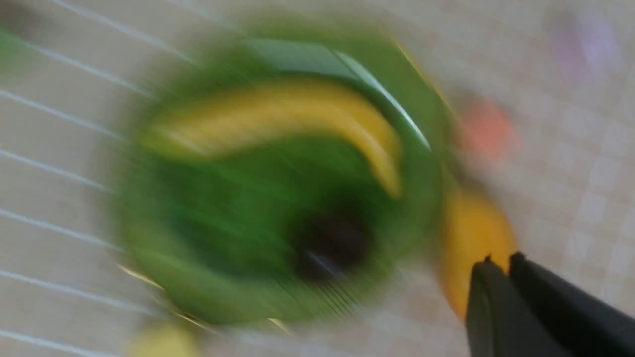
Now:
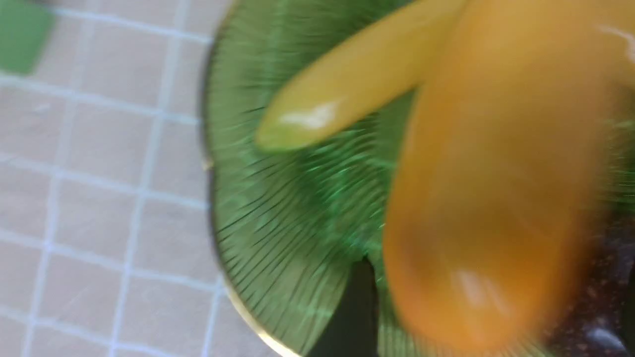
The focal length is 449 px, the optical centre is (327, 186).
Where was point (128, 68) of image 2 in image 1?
[92, 100]
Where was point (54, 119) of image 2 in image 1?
[24, 123]
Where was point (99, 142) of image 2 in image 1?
[57, 146]
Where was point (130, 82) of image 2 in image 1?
[91, 109]
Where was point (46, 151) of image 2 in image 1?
[11, 144]
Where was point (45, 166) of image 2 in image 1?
[7, 154]
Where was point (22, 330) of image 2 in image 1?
out of view
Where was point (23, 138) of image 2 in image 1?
out of view
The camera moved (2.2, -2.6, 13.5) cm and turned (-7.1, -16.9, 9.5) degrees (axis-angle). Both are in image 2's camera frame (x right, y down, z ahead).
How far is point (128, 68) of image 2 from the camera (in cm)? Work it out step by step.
Same point in image 1: (92, 100)
Lens distortion: small
Without the rotation = (92, 100) rotated by (7.1, 16.9, -9.5) degrees = (224, 80)
Parallax in x = 224 - 128 = 96 px
Pixels from centre = 224 - 327 = -103 px
Depth = (focal length * move right - pixels from centre * move ahead) / parallax = (449 * 2.2 - (-103) * 13.5) / 96 = (987.8 - (-1390.5)) / 96 = 2378.3 / 96 = 24.8 cm
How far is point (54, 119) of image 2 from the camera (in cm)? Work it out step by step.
Same point in image 1: (24, 123)
Lens distortion: small
Without the rotation = (24, 123) rotated by (7.1, 16.9, -9.5) degrees = (176, 113)
Parallax in x = 176 - 54 = 122 px
Pixels from centre = 176 - 327 = -151 px
Depth = (focal length * move right - pixels from centre * move ahead) / parallax = (449 * 2.2 - (-151) * 13.5) / 122 = (987.8 - (-2038.5)) / 122 = 3026.3 / 122 = 24.8 cm
